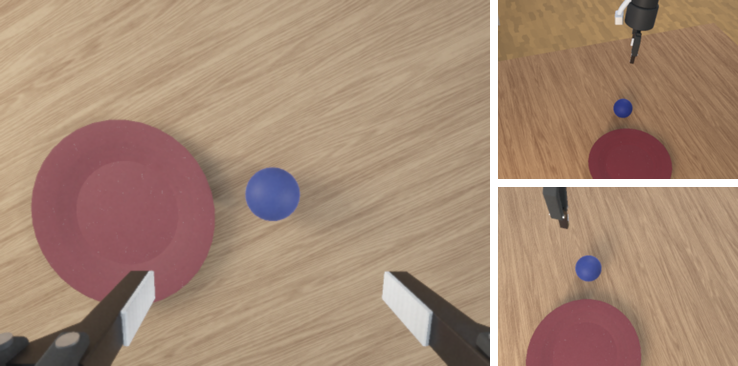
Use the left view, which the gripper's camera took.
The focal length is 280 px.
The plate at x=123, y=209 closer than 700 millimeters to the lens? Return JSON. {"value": true}
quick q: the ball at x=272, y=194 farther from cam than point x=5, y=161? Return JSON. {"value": false}
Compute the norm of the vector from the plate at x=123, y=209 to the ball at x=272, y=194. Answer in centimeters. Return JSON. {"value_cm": 21.8}
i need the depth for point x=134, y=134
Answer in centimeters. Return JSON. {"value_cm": 37.3}
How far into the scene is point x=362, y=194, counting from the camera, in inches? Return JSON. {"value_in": 14.7}
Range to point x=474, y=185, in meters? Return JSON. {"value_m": 0.361}
